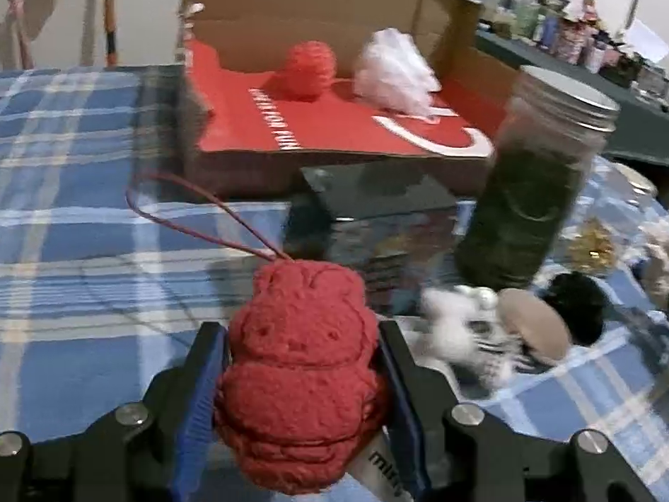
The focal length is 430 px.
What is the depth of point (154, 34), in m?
1.191
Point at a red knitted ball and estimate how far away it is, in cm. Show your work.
Pixel: (312, 69)
Edge pixels: (286, 60), (332, 80)
Size in pixels = sqrt((332 - 286)**2 + (80 - 60)**2) = 50 px
True size ~ 4.9 cm
Distance = focal length * true size / size in pixels = 430 * 4.9 / 50 = 42.1 cm
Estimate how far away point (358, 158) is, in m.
0.260
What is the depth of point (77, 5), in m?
1.053
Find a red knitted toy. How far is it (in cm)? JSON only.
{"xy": [301, 384], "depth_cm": 9.1}
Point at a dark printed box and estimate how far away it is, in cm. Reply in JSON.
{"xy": [368, 221], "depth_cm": 16.3}
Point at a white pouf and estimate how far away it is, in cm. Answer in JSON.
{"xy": [397, 72], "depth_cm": 41.4}
